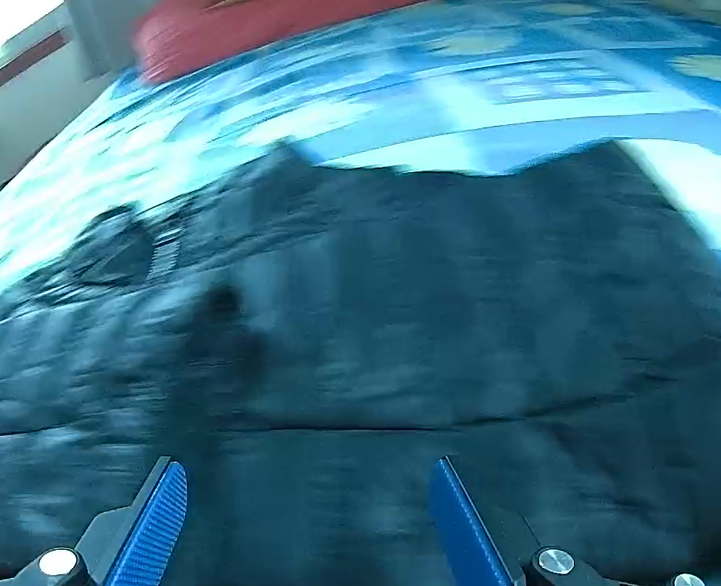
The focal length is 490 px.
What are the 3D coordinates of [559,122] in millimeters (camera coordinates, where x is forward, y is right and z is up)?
(342, 157, 135)

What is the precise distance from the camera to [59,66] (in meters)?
1.399

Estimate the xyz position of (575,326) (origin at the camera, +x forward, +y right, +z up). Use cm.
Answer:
(17.7, 8.5, -1.1)

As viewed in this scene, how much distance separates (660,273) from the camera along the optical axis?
182mm

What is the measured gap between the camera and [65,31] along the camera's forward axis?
1.329m

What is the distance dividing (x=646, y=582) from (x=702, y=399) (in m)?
0.069

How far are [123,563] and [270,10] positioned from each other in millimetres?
1187

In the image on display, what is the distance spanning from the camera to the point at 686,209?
9.24 inches

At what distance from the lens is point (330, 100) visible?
50.3 cm

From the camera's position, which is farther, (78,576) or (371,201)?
(371,201)

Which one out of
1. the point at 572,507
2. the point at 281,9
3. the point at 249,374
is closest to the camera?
the point at 572,507

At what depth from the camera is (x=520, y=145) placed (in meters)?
0.324

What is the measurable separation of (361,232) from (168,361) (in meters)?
0.118

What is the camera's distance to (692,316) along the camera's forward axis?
0.530 feet

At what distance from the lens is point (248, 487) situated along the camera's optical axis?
0.154 meters

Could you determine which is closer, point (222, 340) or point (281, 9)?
point (222, 340)

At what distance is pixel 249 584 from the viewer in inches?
4.90

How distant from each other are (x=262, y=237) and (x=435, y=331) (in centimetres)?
13.0

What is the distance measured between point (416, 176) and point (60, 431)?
0.783 feet

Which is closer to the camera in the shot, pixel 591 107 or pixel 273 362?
pixel 273 362

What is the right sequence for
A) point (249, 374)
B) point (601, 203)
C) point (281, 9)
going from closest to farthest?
1. point (249, 374)
2. point (601, 203)
3. point (281, 9)

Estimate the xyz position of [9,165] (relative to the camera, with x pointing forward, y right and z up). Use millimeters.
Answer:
(1626, -1469, 597)

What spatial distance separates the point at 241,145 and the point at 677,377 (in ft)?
1.430
